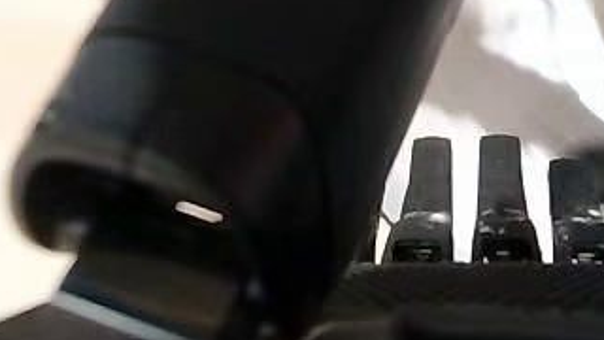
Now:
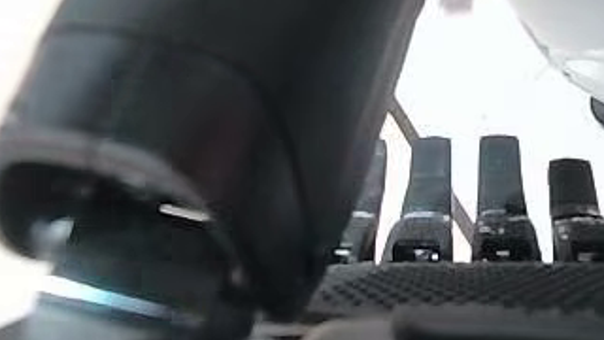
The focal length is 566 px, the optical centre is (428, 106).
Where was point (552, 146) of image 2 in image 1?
hidden
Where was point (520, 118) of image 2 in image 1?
hidden
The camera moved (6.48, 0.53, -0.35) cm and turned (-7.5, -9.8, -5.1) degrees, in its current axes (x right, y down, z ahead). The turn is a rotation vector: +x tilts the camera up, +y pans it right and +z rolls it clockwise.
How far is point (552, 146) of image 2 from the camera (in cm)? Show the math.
Same point in image 1: hidden, so can't triangulate
Depth: about 58.5 cm
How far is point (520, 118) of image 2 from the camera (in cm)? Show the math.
Same point in image 1: hidden, so can't triangulate
Depth: about 60.0 cm
